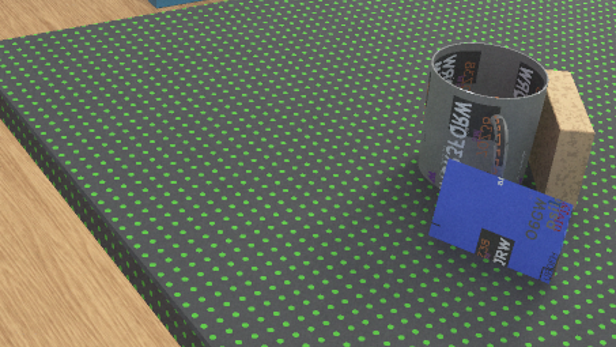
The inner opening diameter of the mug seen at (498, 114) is 3.6 inches.
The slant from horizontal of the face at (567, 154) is 90°.
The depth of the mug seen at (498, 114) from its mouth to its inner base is 3.6 inches.
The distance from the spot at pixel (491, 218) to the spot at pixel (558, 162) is 3.6 inches.
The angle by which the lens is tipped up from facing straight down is 57°.
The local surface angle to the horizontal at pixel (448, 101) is 89°.
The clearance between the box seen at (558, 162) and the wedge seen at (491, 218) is 3.1 inches.
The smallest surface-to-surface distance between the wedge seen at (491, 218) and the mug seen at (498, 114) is 0.9 inches.
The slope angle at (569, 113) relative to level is 0°.
